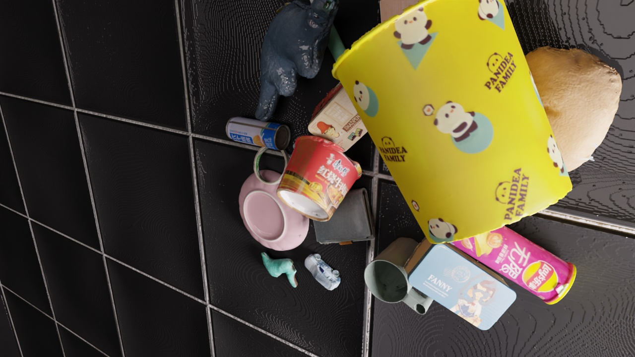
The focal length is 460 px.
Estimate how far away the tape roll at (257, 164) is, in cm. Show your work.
Opposite edges: (266, 147), (266, 184)
True size: about 7.8 cm
Apparent size = 184 - 147 = 37 px
Depth = focal length * true size / apparent size = 460 * 7.8 / 37 = 97.0 cm
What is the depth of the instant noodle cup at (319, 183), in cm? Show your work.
Opposite edges: (336, 143), (291, 208)
True size: about 14.2 cm
Apparent size = sqrt((336 - 291)^2 + (208 - 143)^2) = 79 px
Depth = focal length * true size / apparent size = 460 * 14.2 / 79 = 82.7 cm
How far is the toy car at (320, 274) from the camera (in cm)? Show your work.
Opposite edges: (306, 257), (338, 286)
True size: about 9.3 cm
Apparent size = sqrt((338 - 306)^2 + (286 - 257)^2) = 43 px
Depth = focal length * true size / apparent size = 460 * 9.3 / 43 = 99.5 cm
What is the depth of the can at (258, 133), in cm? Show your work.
Opposite edges: (225, 127), (290, 139)
True size: about 13.6 cm
Apparent size = sqrt((290 - 225)^2 + (139 - 127)^2) = 66 px
Depth = focal length * true size / apparent size = 460 * 13.6 / 66 = 94.8 cm
